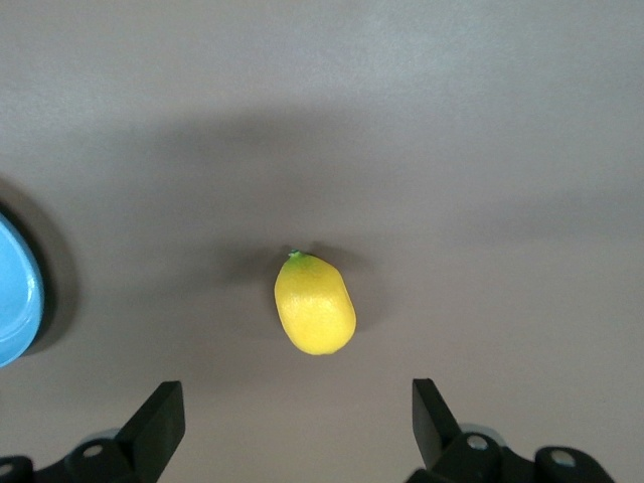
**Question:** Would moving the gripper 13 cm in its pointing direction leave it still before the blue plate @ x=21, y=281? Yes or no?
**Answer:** yes

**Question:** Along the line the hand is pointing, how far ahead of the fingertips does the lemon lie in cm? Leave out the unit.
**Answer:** 13.5

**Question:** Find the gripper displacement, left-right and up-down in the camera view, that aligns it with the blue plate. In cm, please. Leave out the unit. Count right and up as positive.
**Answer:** -26.1, 0.4

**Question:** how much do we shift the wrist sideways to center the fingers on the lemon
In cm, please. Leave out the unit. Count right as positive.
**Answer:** 0.6

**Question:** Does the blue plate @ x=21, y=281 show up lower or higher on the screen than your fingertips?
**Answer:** higher

